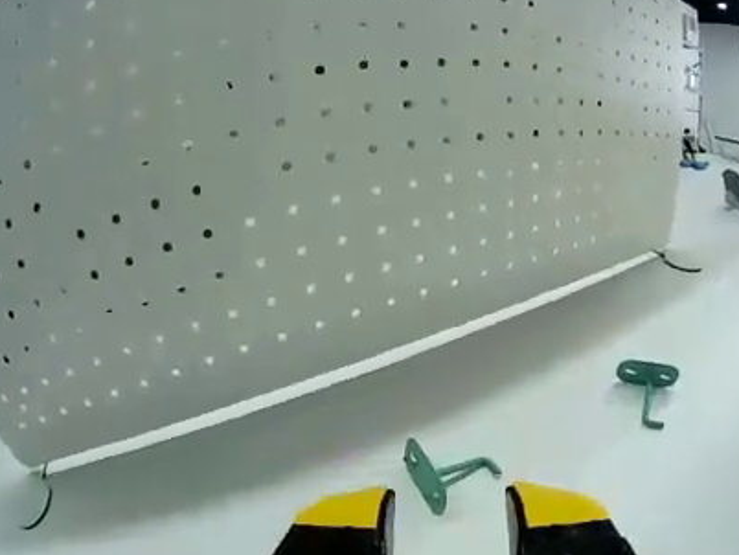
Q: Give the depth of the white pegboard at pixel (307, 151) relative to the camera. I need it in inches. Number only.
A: 8.3
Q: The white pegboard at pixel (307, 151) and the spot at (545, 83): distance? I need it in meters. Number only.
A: 0.179
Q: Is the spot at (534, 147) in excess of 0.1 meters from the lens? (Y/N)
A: Y
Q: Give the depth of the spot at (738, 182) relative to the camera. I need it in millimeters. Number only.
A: 459
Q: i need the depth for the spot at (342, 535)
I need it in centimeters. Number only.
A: 7.9
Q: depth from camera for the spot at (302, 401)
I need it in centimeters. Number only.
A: 25.9
